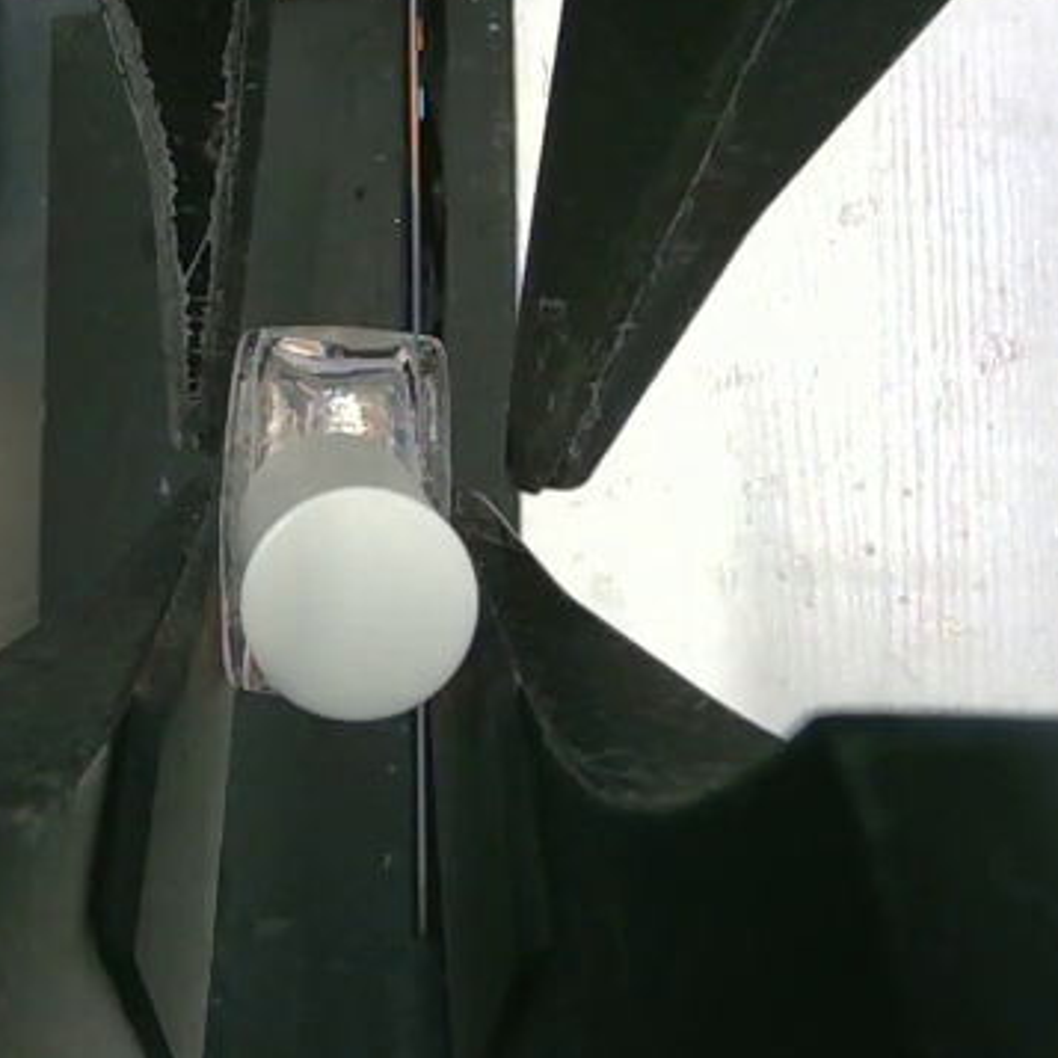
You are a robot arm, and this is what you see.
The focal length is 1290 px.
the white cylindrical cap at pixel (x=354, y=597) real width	1.5 centimeters
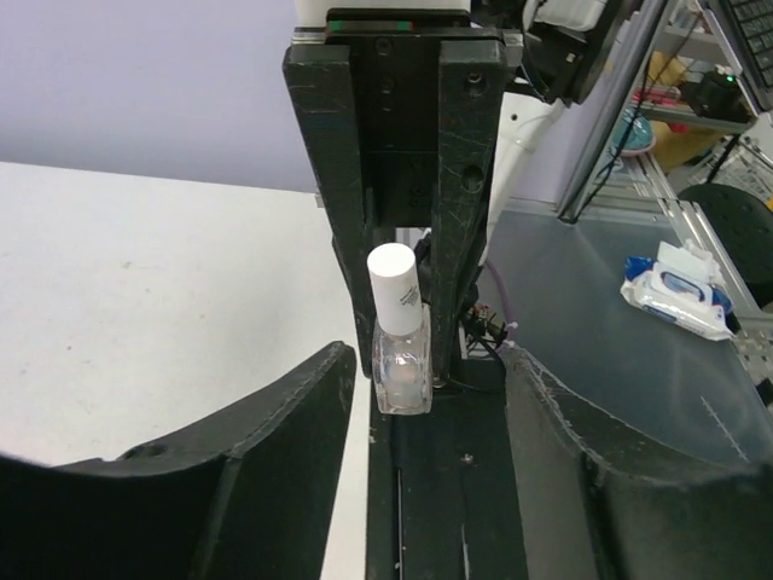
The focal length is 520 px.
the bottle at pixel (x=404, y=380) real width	1.9 centimeters
